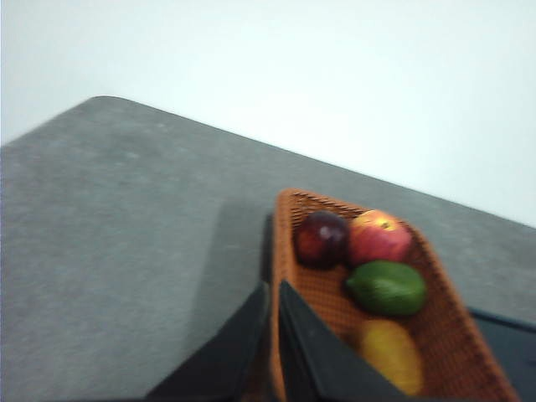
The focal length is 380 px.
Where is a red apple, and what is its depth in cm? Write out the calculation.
Location: (378, 237)
Opposite edges: (349, 239), (411, 234)
Apparent span = sqrt((411 - 349)^2 + (239 - 234)^2) = 62 px
Real span ≈ 7.0 cm
Distance from the camera = focal length * real span / apparent span = 380 * 7.0 / 62 = 42.9 cm
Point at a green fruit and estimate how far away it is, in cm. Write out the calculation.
Location: (388, 287)
Opposite edges: (345, 282), (425, 295)
Apparent span = sqrt((425 - 345)^2 + (295 - 282)^2) = 81 px
Real span ≈ 7.9 cm
Distance from the camera = focal length * real span / apparent span = 380 * 7.9 / 81 = 37.1 cm
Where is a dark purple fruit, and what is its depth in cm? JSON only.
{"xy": [320, 239], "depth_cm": 40.6}
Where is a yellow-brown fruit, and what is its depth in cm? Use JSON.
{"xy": [389, 356], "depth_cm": 29.6}
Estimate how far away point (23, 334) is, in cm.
26.8
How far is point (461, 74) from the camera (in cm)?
68.0
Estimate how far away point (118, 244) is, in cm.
37.5
